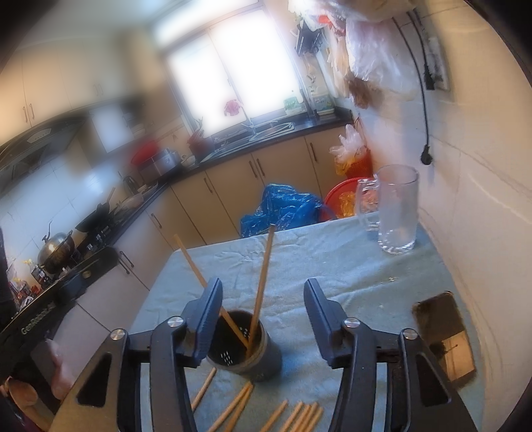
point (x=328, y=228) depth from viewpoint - 465 millimeters.
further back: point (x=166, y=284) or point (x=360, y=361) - Point (x=166, y=284).
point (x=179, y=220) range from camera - 1563 millimeters.
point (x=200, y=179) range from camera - 1449 millimeters.
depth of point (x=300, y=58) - 1197 millimeters.
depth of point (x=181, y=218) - 1586 millimeters.
